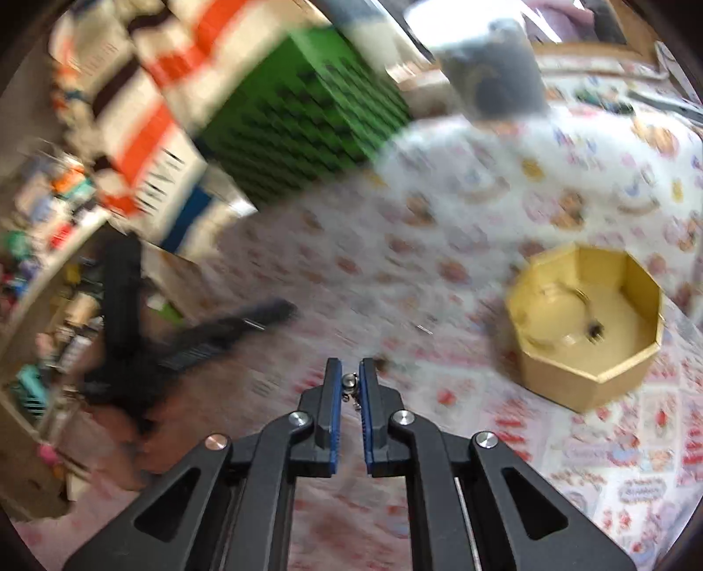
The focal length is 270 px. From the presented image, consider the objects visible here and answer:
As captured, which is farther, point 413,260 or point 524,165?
point 413,260

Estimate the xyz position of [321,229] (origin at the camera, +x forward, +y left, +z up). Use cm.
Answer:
(29.4, 3.2, 7.5)

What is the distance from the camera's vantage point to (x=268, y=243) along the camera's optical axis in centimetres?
36.6

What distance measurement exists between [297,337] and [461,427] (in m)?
0.205

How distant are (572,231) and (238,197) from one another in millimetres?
415

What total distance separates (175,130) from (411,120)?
1.104 ft

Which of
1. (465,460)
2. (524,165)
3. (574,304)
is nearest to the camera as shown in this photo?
(465,460)

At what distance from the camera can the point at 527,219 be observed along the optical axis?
0.558 ft

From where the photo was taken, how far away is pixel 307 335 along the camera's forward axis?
11.79 inches

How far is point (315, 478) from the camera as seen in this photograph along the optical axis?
164 millimetres

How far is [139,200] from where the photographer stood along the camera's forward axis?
1.018ft

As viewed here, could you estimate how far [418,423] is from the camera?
0.244 ft

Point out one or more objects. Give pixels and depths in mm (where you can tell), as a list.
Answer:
- box (571, 377): 102 mm
- bangle (571, 291)

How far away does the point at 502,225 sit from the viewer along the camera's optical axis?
0.186m

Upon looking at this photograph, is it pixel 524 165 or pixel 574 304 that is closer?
pixel 524 165

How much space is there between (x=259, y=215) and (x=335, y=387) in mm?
294

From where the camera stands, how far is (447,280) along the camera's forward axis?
0.259 meters

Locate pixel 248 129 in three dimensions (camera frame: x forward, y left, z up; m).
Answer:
(0.198, 0.092, 0.152)
